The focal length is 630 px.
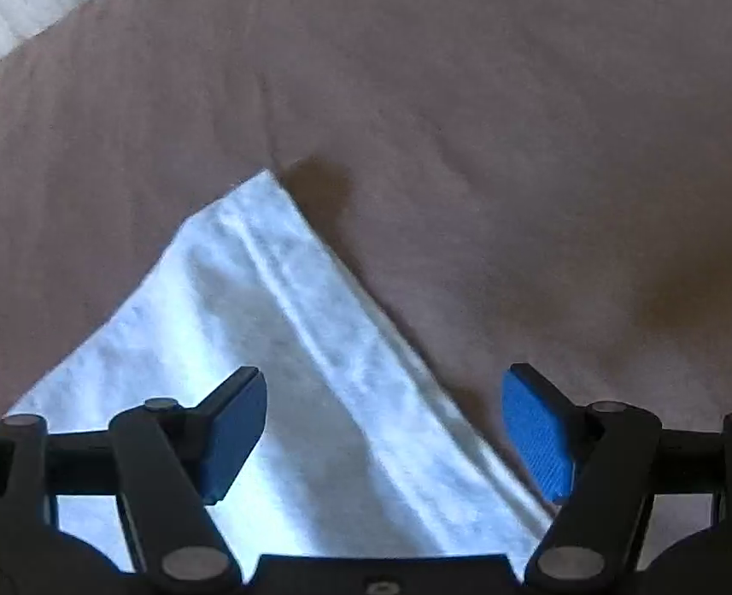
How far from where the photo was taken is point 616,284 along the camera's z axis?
19.7cm

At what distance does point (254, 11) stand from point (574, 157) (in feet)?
0.692

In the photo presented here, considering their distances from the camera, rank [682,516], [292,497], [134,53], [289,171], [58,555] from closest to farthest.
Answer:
[58,555] < [682,516] < [292,497] < [289,171] < [134,53]

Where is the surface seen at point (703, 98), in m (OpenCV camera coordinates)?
(0.136, -0.077, 0.219)

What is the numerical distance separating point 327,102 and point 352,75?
0.060 feet

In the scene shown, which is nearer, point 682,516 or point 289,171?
point 682,516

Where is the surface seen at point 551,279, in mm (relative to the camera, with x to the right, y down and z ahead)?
(62, -6, 206)

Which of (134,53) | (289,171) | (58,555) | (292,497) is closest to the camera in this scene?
(58,555)

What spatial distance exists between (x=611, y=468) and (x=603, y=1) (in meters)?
0.255

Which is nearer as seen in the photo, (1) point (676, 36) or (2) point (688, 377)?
(2) point (688, 377)

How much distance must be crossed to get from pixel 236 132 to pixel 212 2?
0.419 ft

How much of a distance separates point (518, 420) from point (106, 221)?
0.761ft

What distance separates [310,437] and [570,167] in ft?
0.441

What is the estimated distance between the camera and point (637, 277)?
0.196 m

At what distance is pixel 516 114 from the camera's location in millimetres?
242

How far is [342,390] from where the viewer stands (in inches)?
8.15

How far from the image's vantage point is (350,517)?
188mm

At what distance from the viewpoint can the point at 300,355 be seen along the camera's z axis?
0.215 m

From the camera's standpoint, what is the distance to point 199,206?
269mm

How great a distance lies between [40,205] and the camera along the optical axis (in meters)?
0.307

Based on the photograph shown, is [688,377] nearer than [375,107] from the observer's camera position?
Yes

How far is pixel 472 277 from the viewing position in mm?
215

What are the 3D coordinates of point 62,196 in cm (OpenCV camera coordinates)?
(-16.1, -5.1, 30.4)
